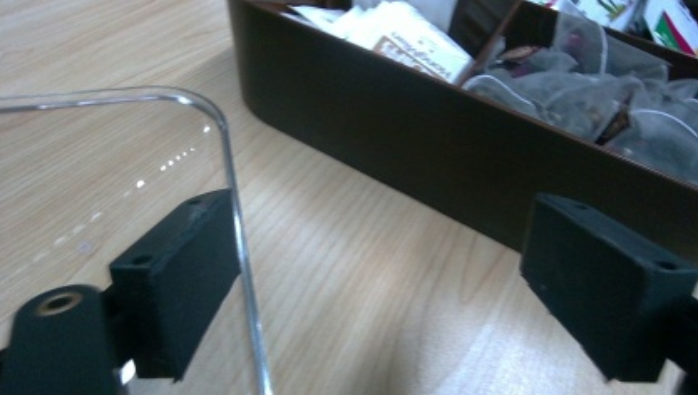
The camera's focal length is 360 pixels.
Along the viewing direction, how far away is the box @ (427, 139)?
About 14.7 cm.
Of the spot at pixel (87, 218) and the spot at pixel (595, 201), which has the smaller depth?
The spot at pixel (595, 201).
Say whether the spot at pixel (338, 240) sits closer to the lens than the spot at pixel (25, 365) does. (Y/N)
N.
Find the distance between the spot at pixel (516, 355) and the camera.
About 13.5 cm.
What is the distance between the camera and the spot at pixel (494, 117)?
About 12.6 cm.
what is distance of the spot at pixel (66, 20) to the camera
About 24.1 cm.
